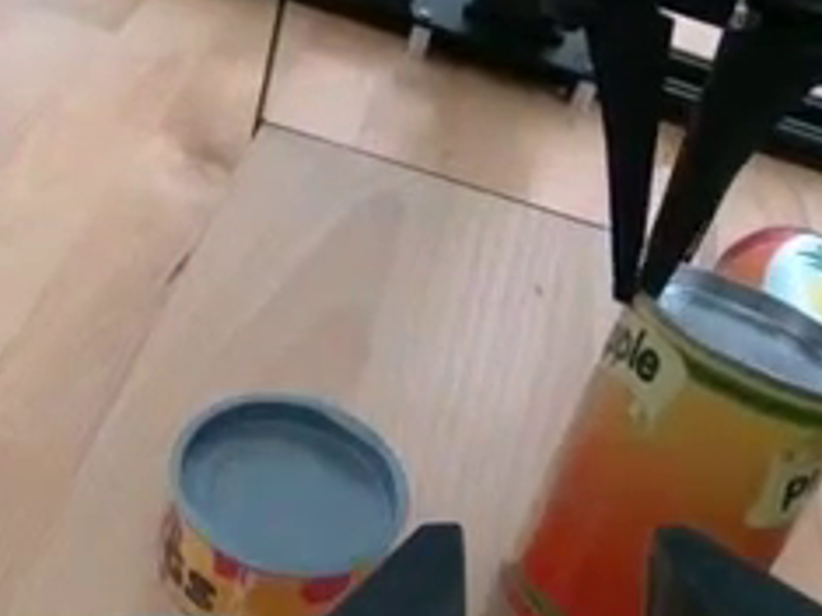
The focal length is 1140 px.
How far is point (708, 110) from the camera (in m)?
0.26
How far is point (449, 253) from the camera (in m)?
0.46
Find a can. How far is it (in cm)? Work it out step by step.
Location: (729, 390)
Edge pixels: (571, 421), (781, 548)
Apparent size = sqrt((781 - 571)**2 + (548 - 421)**2) = 245 px
Actual size ~ 6.2 cm
Depth = focal length * actual size / apparent size = 1140 * 6.2 / 245 = 28.8 cm
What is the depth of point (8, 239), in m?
0.46
